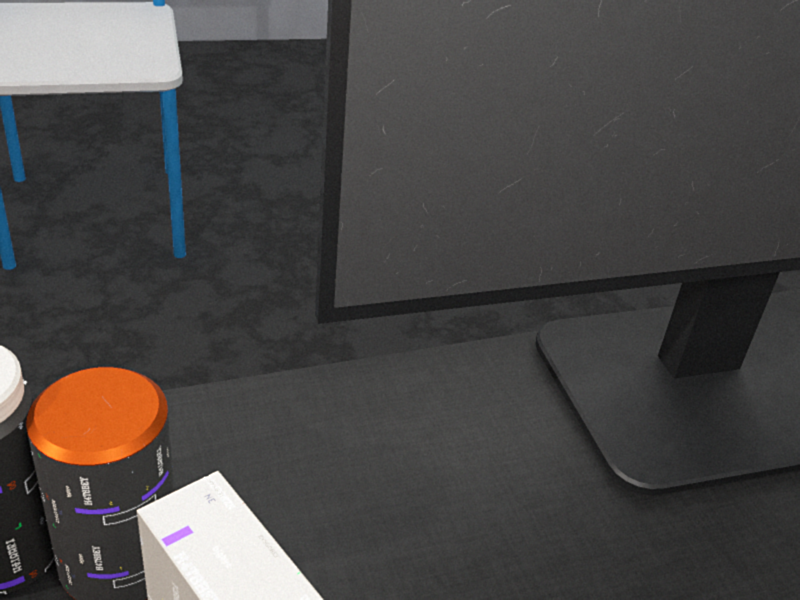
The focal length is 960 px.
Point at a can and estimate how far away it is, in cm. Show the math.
Location: (100, 475)
Opposite edges: (40, 490), (173, 479)
Size in the image = √((173 - 40)² + (490 - 479)²) = 133 px
Real size ≈ 6.3 cm
Depth = focal length × real size / size in the image = 960 × 6.3 / 133 = 45.5 cm
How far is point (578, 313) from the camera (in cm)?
224.2
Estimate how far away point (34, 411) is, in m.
0.462
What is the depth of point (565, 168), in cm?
53.3
